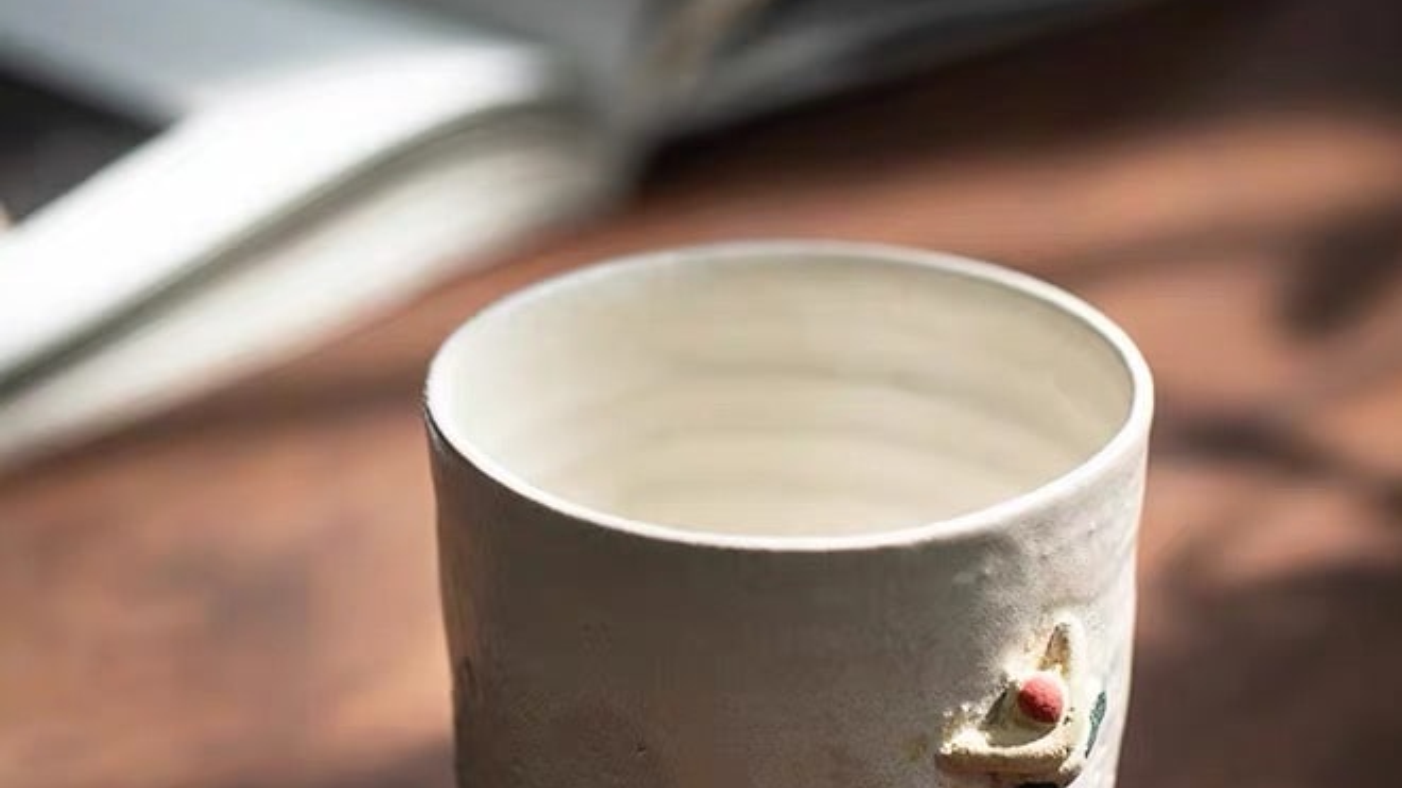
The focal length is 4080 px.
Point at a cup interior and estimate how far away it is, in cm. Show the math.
Location: (784, 387)
Edges: (428, 394), (1135, 387)
Apparent size = sqrt((1135 - 428)^2 + (394 - 387)^2) = 707 px
True size ≈ 8.6 cm
Depth = focal length * true size / apparent size = 4080 * 8.6 / 707 = 49.6 cm
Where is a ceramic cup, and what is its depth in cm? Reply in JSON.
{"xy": [784, 659], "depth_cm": 43.3}
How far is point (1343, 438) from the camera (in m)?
0.648
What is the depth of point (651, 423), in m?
0.501
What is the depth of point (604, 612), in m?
0.435
